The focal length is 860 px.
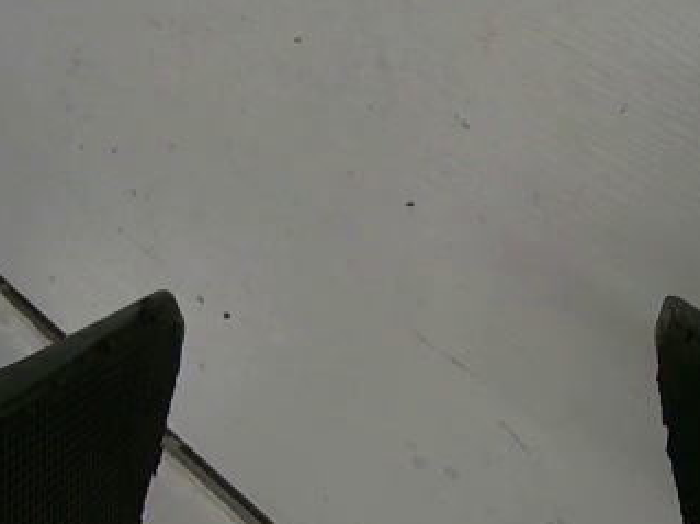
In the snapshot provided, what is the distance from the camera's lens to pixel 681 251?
10.56 inches

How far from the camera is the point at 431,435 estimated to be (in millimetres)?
364

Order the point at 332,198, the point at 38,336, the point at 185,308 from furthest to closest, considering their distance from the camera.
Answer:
the point at 38,336, the point at 185,308, the point at 332,198

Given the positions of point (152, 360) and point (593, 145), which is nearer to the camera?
point (152, 360)

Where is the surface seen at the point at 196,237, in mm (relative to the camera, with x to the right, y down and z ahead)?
(-71, -12, 419)

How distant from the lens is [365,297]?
362mm

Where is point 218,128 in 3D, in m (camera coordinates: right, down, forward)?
(-0.057, -0.059, 0.385)

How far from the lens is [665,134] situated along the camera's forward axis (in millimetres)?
259

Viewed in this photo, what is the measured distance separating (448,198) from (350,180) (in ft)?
0.15

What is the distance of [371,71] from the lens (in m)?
0.32

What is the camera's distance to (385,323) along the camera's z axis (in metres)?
0.36

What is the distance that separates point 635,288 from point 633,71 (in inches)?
2.89

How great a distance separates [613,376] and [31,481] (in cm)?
23.5

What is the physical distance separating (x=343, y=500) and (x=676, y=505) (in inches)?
6.55

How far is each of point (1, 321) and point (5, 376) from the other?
470mm

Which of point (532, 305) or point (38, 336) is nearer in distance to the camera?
point (532, 305)

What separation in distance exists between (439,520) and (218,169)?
183 millimetres

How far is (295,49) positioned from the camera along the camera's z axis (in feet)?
1.13

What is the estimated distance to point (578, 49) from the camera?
26.8 cm

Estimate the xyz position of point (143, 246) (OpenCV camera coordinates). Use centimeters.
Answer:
(-10.2, -0.8, 44.6)

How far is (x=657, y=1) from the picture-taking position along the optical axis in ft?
0.81

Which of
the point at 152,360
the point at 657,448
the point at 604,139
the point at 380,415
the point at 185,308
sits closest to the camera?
the point at 152,360

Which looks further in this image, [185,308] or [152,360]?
[185,308]
